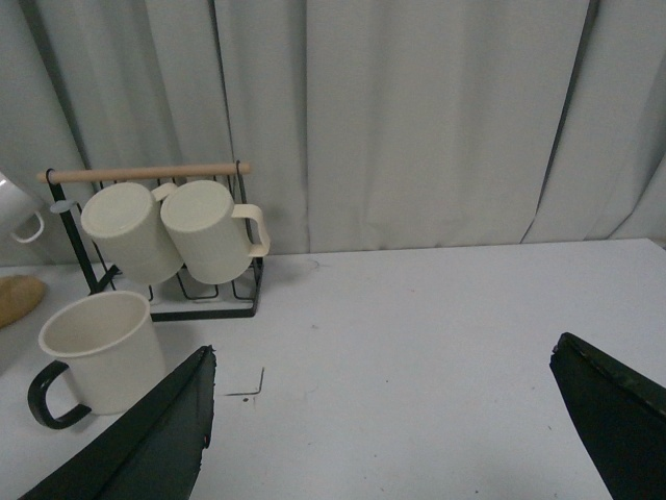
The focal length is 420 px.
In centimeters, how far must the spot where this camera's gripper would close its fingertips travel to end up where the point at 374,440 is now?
30.7

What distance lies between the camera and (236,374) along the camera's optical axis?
1.448ft

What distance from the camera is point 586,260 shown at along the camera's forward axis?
2.032ft

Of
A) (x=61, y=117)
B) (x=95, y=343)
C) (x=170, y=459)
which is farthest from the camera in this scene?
(x=61, y=117)

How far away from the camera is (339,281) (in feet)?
1.915

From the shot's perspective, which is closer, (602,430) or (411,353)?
(602,430)

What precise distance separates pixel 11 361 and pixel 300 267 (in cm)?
36.5

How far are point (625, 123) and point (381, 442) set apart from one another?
502 millimetres

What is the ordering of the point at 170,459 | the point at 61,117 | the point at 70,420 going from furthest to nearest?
the point at 61,117
the point at 70,420
the point at 170,459

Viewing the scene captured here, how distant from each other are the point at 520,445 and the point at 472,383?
74 millimetres

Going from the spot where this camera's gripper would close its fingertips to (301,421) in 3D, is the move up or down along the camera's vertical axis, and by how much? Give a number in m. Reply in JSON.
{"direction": "down", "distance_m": 0.134}

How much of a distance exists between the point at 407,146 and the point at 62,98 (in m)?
0.432

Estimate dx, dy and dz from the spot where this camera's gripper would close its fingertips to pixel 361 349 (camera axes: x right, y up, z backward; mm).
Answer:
(24, -84, -370)

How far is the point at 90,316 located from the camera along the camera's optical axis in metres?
0.411

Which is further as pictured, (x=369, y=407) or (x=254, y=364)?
(x=254, y=364)

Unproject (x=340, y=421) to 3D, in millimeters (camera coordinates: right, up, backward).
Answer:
(7, -156, -388)

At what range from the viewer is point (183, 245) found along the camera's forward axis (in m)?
0.434

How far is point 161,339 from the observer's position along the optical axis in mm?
490

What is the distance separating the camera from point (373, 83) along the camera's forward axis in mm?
494

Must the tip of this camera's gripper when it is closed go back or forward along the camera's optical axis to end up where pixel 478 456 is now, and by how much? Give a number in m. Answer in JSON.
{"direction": "forward", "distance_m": 0.254}

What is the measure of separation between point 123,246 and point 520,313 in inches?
18.51

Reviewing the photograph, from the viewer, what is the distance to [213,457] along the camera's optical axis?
36.0 cm

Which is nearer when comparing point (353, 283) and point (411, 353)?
point (411, 353)

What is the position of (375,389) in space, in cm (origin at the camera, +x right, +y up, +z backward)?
(4.2, -13.6, -42.1)

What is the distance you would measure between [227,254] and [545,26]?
17.33 inches

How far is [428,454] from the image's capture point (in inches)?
14.04

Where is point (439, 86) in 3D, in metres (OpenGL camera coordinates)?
(0.129, 0.205, -0.503)
